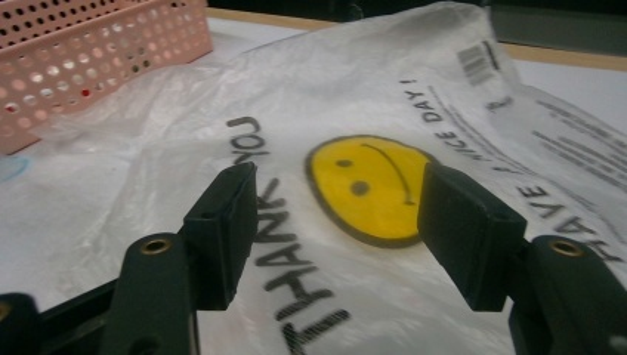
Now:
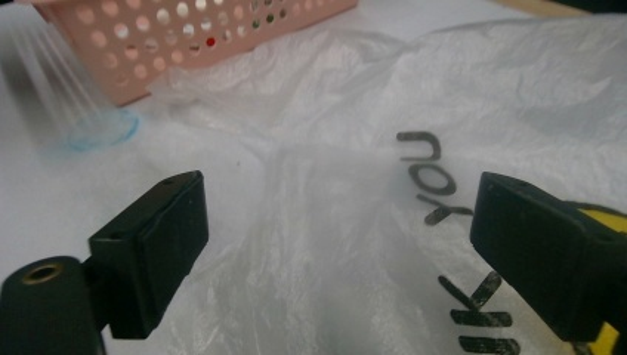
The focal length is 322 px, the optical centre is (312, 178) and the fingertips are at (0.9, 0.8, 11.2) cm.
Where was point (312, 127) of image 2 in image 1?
[166, 131]
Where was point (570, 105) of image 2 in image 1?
[337, 80]
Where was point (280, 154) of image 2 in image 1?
[141, 153]
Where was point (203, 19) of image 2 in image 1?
[74, 76]
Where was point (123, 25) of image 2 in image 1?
[0, 88]
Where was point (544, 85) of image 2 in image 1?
[319, 71]
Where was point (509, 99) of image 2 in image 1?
[298, 84]
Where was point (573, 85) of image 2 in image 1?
[336, 67]
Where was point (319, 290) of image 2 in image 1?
[163, 217]
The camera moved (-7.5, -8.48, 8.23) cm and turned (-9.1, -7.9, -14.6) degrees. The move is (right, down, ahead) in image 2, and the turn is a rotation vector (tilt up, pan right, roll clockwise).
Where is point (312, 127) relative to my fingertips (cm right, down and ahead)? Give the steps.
Match in image 1: (166, 131)
Lens distortion: small
With the camera's turn undone = (166, 131) rotated by (9.1, 7.9, 14.6) degrees = (234, 51)
Disparity in x = 234 - 312 = -78 px
Pixels from centre = 234 - 312 = -78 px
Depth = (focal length * move right - pixels from centre * move ahead) / disparity = (322 * (-7.5) - (-78) * 8.23) / (-78) = (-2415 - (-641.94)) / (-78) = -1773.06 / (-78) = 22.7 cm
Right of the camera = (x - centre x) * depth / focal length = (312 - 312) * 22.7 / 322 = 0.0 cm
Down from the camera = (y - centre y) * depth / focal length = (127 - 178) * 22.7 / 322 = -3.6 cm
From the fingertips = (right, down, depth) - fingertips = (0.0, -3.6, 22.7) - (0.9, 0.8, 11.2) = (-0.9, -4.4, 11.5) cm
Would closing now pinch that exact spot? no
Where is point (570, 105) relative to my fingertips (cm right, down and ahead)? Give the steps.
Match in image 1: (337, 80)
Lens distortion: small
With the camera's turn undone = (337, 80) rotated by (9.1, 7.9, 14.6) degrees = (418, 34)
Disparity in x = 418 - 570 = -152 px
Pixels from centre = 418 - 312 = 106 px
Depth = (focal length * move right - pixels from centre * move ahead) / disparity = (322 * (-7.5) - 106 * 8.23) / (-152) = (-2415 - 872.38) / (-152) = -3287.38 / (-152) = 21.6 cm
Right of the camera ≈ 17.5 cm
Down from the camera ≈ -4.9 cm
From the fingertips = (right, down, depth) - fingertips = (17.5, -4.9, 21.6) - (0.9, 0.8, 11.2) = (16.6, -5.7, 10.4) cm
Would closing now pinch that exact spot? no
